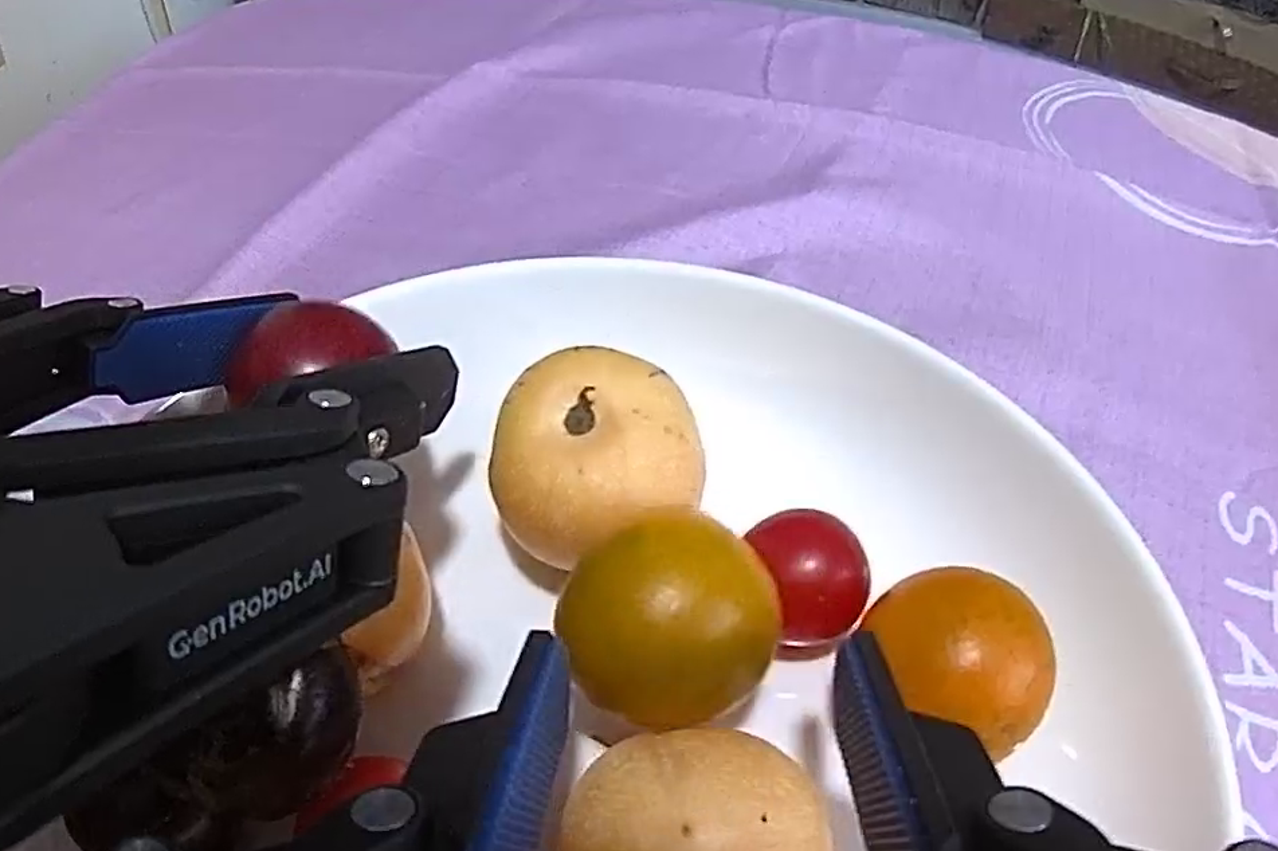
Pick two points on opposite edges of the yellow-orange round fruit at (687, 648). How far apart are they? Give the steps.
Actual size ≈ 3.7 cm
Opposite edges: (608, 537), (732, 711)
Size in pixels = √((732 − 608)² + (711 − 537)²) = 214 px
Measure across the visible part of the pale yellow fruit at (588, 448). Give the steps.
Actual size ≈ 4.4 cm
Opposite edges: (491, 497), (687, 400)
Size in pixels = √((687 − 491)² + (497 − 400)²) = 219 px
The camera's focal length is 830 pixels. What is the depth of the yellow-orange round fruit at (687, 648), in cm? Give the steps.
Depth = focal length × actual size ÷ size in pixels = 830 × 3.7 ÷ 214 = 14.4 cm
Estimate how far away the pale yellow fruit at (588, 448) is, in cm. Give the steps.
Depth = focal length × actual size ÷ size in pixels = 830 × 4.4 ÷ 219 = 16.7 cm
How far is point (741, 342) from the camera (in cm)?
19.6
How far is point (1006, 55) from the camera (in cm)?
39.7
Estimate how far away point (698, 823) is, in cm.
11.4
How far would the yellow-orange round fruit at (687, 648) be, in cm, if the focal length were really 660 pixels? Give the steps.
Depth = focal length × actual size ÷ size in pixels = 660 × 3.7 ÷ 214 = 11.4 cm
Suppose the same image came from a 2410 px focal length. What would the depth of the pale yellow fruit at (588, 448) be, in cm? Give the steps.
Depth = focal length × actual size ÷ size in pixels = 2410 × 4.4 ÷ 219 = 48.4 cm
